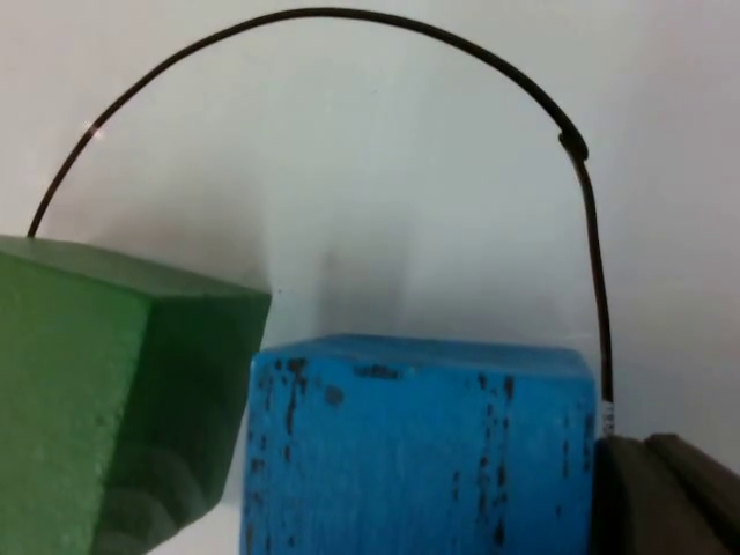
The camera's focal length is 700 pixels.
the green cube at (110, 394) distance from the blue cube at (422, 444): 5cm
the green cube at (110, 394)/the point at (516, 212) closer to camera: the green cube at (110, 394)
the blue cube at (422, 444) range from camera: 10cm
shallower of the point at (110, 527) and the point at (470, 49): the point at (110, 527)
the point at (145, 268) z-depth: 15cm
